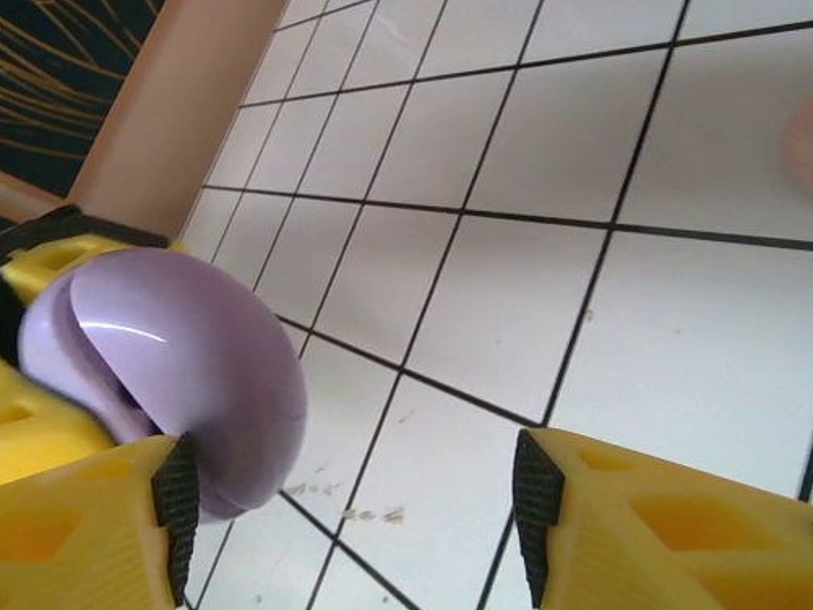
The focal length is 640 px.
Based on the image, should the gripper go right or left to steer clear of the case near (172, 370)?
right

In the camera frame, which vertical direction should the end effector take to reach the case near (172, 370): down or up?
up

